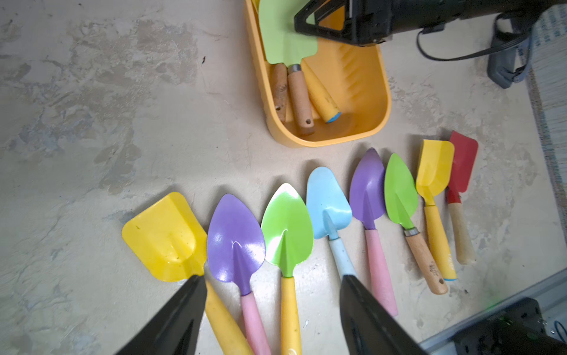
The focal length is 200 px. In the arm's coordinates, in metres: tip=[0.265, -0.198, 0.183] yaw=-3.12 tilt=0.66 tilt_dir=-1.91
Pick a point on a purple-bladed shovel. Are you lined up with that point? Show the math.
Purple-bladed shovel: at (235, 240)
Where the gripper would land if it went straight down: (240, 235)
Gap right in the image ≈ -0.006 m
Gap up in the image ≈ -0.006 m
Image right, in the arm's axes = (cos(yaw), sin(yaw)) = (cos(-3.12), sin(-3.12)) = (-1.000, -0.022)
Image up, in the arm's axes = (-sin(yaw), cos(yaw)) = (0.022, -1.000)
Move = gap right × image right + gap up × image up = -0.006 × (-1.000, -0.022) + (-0.006) × (0.022, -1.000) = (0.006, 0.006) m
Goal = tip + move = (0.265, -0.198) + (0.006, 0.006) = (0.271, -0.192) m
Distance to move = √(0.006² + 0.006²) = 0.008 m
Lined up (within 0.02 m)? 0.008 < 0.02, so yes
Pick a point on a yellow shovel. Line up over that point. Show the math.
Yellow shovel: at (438, 151)
Where the gripper would land if it went straight down: (240, 235)
Gap right in the image ≈ 0.313 m
Gap up in the image ≈ 0.113 m
Image right, in the arm's axes = (cos(yaw), sin(yaw)) = (cos(-3.12), sin(-3.12)) = (-1.000, -0.022)
Image up, in the arm's axes = (-sin(yaw), cos(yaw)) = (0.022, -1.000)
Move = gap right × image right + gap up × image up = 0.313 × (-1.000, -0.022) + 0.113 × (0.022, -1.000) = (-0.311, -0.120) m
Goal = tip + move = (0.265, -0.198) + (-0.311, -0.120) = (-0.046, -0.318) m
Distance to move = √((-0.311)² + (-0.120)²) = 0.333 m
Lined up before the move (within 0.02 m)? 0.333 ≥ 0.02, so no
